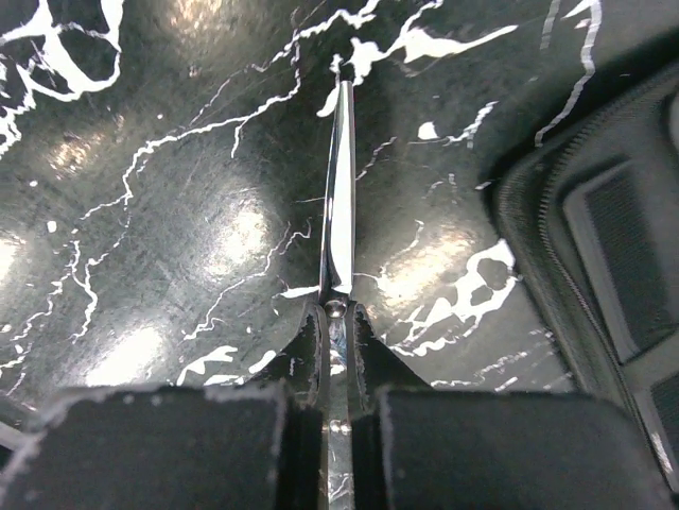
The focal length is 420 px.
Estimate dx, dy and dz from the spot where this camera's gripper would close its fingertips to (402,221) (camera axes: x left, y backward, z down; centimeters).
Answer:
(-2.3, -0.2, -3.3)

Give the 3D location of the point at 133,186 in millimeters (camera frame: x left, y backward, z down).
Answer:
(71, -139, -25)

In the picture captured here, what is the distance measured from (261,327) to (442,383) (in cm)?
8.4

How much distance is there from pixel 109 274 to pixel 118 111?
0.195 ft

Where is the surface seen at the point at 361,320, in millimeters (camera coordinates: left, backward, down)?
(-5, -126, 18)

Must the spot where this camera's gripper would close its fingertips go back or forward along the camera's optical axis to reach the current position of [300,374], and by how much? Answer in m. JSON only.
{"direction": "back", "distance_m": 0.064}

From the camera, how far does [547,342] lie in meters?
0.179

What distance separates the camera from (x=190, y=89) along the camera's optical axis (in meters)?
0.128

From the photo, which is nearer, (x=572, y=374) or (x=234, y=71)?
(x=234, y=71)

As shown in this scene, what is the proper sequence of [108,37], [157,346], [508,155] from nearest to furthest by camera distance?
[108,37], [508,155], [157,346]

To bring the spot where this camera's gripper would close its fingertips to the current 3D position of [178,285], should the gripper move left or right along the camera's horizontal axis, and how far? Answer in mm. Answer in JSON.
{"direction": "left", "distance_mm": 60}

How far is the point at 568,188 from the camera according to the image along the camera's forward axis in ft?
0.441

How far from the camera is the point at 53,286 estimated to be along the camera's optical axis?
15.3 centimetres

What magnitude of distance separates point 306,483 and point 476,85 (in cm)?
12.3

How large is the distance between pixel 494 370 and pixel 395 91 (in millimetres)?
126

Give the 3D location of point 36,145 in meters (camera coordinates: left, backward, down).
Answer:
(0.098, -0.132, -0.037)

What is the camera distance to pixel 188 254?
5.95 inches

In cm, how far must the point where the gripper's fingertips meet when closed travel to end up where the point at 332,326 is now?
0.5

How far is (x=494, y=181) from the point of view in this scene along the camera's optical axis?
147 mm

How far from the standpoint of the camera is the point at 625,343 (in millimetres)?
165

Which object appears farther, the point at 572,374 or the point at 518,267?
the point at 572,374

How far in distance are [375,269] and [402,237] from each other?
0.64 inches

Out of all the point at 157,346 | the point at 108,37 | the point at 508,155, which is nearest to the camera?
the point at 108,37

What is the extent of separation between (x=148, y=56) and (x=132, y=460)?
0.127 meters

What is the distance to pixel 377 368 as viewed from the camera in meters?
0.088

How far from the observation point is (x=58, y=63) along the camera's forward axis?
12.2cm

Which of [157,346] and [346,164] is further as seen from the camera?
[157,346]
